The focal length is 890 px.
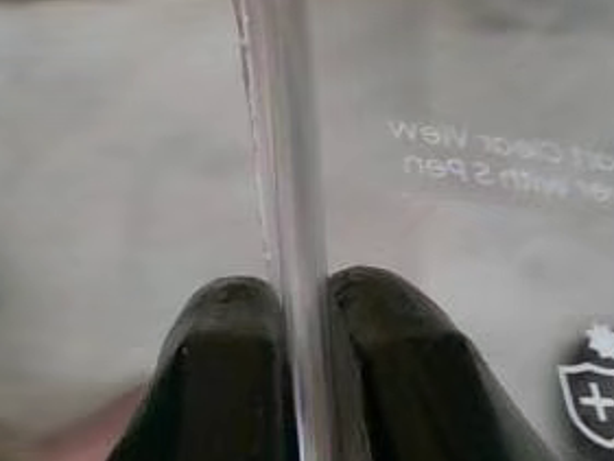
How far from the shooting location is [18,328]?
79.8 centimetres

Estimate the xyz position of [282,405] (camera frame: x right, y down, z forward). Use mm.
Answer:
(-2, 14, 70)

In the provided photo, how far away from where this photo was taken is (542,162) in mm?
139

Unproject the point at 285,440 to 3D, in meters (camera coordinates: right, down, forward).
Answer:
(-0.002, 0.016, 0.067)

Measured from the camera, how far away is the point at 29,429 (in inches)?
31.24

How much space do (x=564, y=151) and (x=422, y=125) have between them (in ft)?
0.078

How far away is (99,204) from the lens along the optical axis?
2.593ft

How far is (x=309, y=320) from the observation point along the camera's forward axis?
0.091m

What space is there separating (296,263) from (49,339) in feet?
2.429

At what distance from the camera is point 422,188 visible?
0.423 feet

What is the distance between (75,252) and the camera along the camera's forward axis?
0.792m

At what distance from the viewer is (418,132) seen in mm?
134

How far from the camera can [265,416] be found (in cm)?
6.8

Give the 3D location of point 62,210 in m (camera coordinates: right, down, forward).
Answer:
(-0.223, -0.018, 0.795)

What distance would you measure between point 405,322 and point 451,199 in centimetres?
5.2
